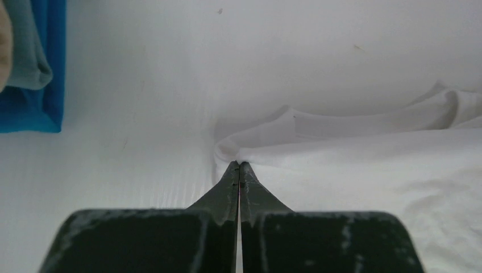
Which way to the blue t-shirt @ (34, 96) from the tool tip, left or right?
Answer: Left.
How far is the blue t-shirt @ (34, 96) in front of your fingers, counting only the direction they point? Roughly is fine. Say it as you would aloud.
Answer: One centimetre.
For the white cloth @ (370, 171), what's the left/right correction for the gripper? Roughly is fine. Say it as you would aloud.
Answer: Ten centimetres to the right.
